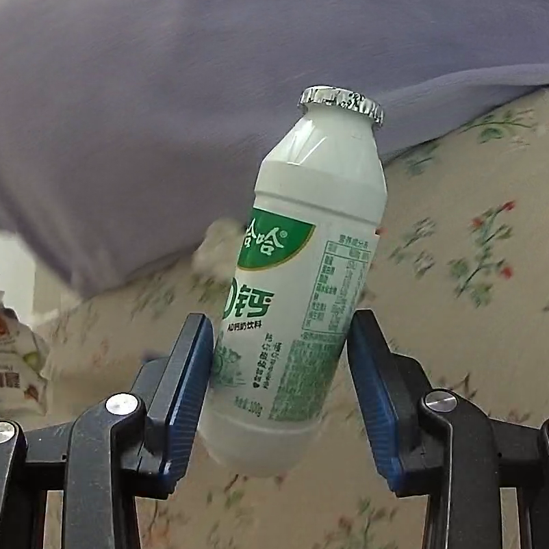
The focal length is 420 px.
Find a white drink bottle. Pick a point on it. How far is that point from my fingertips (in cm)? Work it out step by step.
Where the fingertips would meet: at (284, 333), depth ≈ 12.9 cm
White drink bottle: at (311, 240), depth ≈ 10.0 cm
Ahead = object depth − fingertip depth = 10.0 − 12.9 = -2.9 cm
Right of the fingertips ≈ 0.6 cm
Down from the fingertips ≈ -3.1 cm
Straight-line distance = √(ahead² + right² + down²) = √((-2.9)² + 0.6² + (-3.1)²) = 4.3 cm
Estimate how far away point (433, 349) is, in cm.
18.6
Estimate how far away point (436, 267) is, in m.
0.202
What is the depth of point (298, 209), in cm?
9.9
